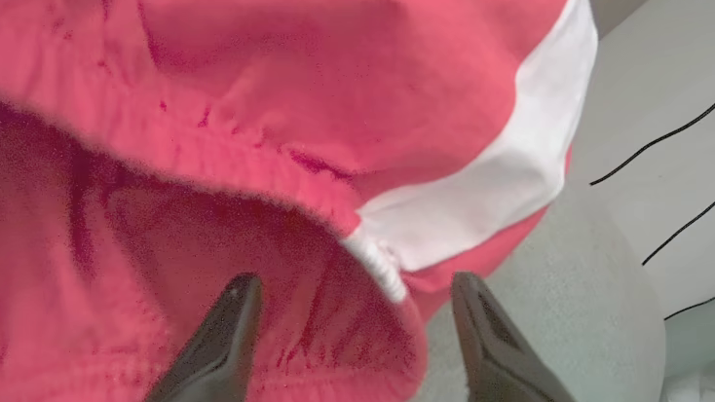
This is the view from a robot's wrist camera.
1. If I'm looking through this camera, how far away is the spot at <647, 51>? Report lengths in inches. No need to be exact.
34 inches or so.
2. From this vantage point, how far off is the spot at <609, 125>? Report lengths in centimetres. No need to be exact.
Estimated at 90 centimetres.
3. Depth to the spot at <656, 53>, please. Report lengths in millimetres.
About 849 millimetres from the camera.
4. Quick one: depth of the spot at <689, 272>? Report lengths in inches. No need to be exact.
Approximately 33 inches.
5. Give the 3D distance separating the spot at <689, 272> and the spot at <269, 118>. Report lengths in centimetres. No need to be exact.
The distance is about 98 centimetres.
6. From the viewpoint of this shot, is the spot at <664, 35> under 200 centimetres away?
Yes.
